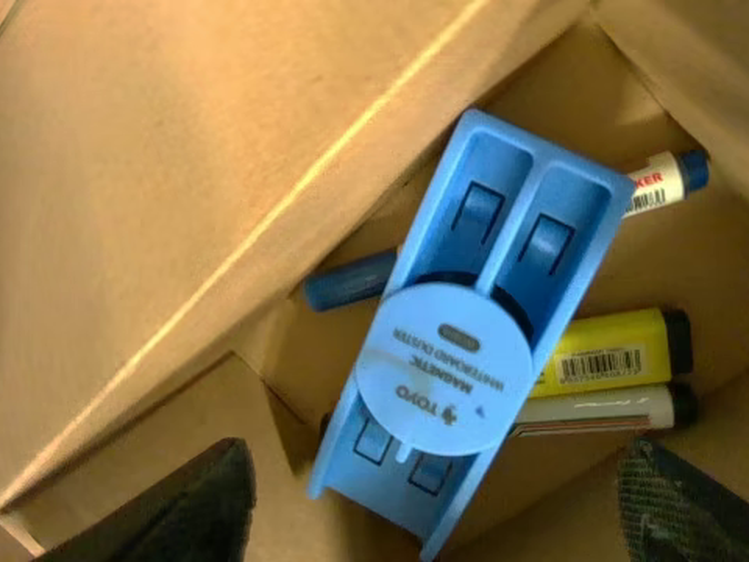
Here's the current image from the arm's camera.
To grab the blue-capped marker at x=674, y=177, should the gripper head right or left in the camera's view?
(A) right (B) left
=> A
Splitting the image down the middle and listing items per half, on which half's list, right or left, does the box at x=102, y=242 appear?
(A) right (B) left
=> B
If the camera had to face the blue-capped marker at x=674, y=177 squarely, which way would it rotate, left or right?
(A) right (B) left
=> A
If I push the box at x=102, y=242 from its left side, will it move away from the centre or toward the centre of the photo?
(A) toward the centre (B) away from the centre
=> A
